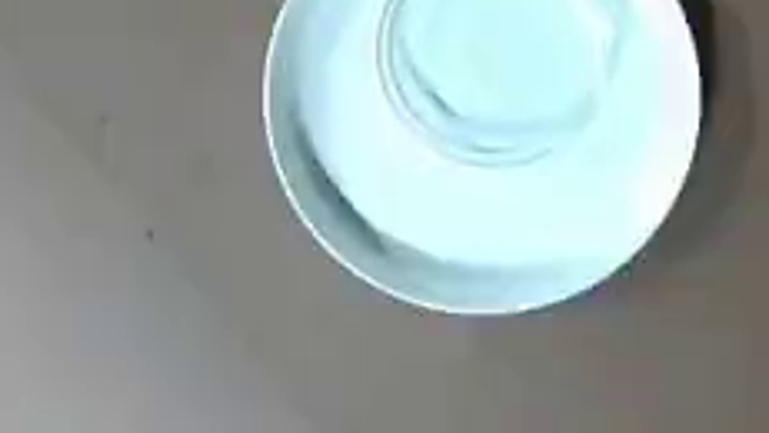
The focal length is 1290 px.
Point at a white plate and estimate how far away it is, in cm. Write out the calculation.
Position in the image: (481, 71)
Edge pixels: (267, 96), (700, 96)
Apparent span = 700 - 267 = 433 px
Physical span: about 18.5 cm
Depth = focal length * physical span / apparent span = 1290 * 18.5 / 433 = 55.1 cm
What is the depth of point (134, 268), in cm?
58.0
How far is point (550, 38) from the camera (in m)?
0.55
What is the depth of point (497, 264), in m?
0.57
